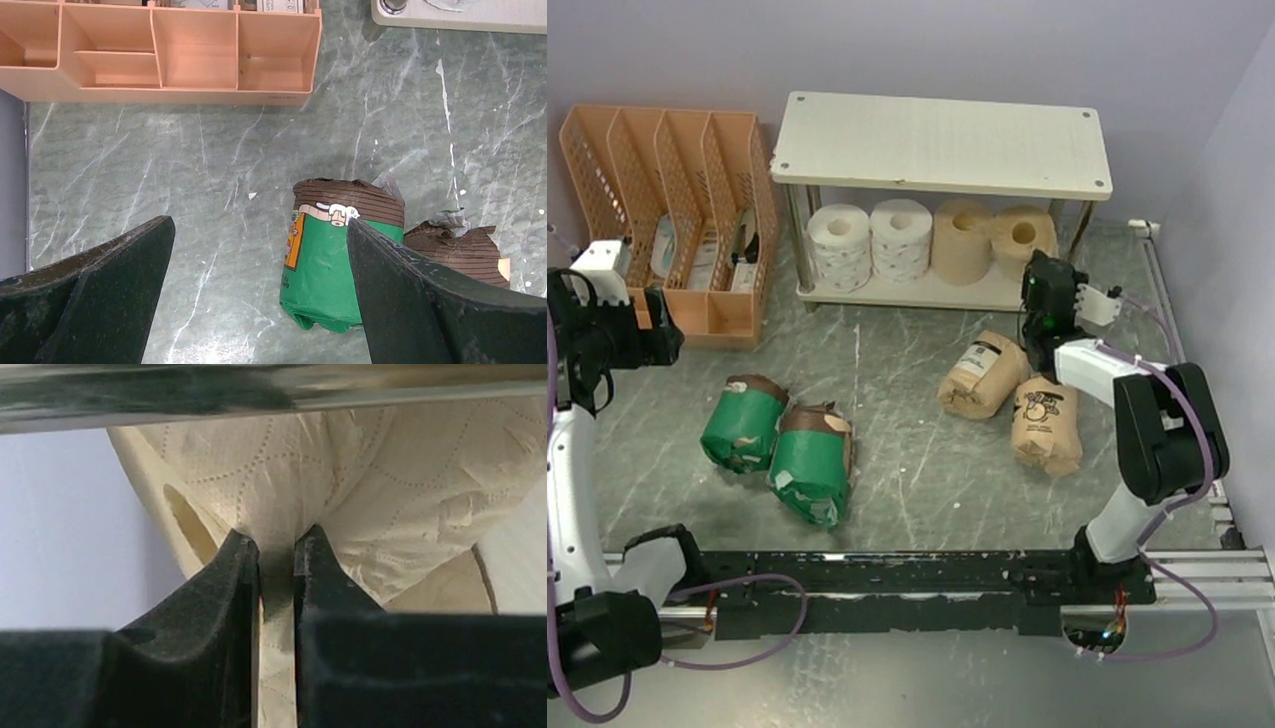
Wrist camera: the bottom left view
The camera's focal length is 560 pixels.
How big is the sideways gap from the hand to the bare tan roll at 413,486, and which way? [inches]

The side-to-side move that centers the gripper on the bare tan roll at 413,486 is 1.3 in right.

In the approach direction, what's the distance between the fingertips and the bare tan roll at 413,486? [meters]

Projected onto the approach axis, the distance from the fingertips to the bare tan roll at 413,486 comes to 0.018 m.

